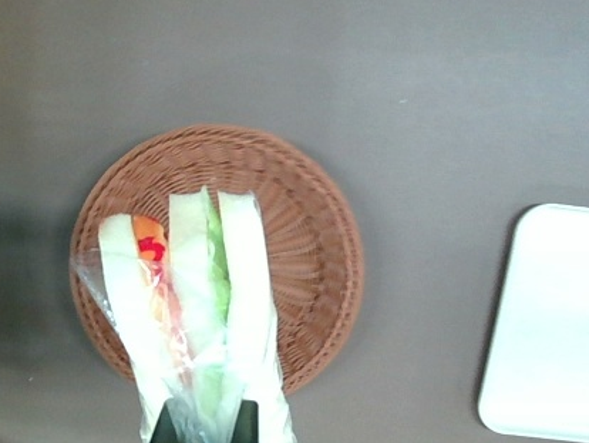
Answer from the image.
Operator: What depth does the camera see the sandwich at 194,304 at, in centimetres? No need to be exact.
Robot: 17
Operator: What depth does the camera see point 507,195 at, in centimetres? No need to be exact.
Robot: 60
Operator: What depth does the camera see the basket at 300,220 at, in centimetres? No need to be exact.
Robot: 58
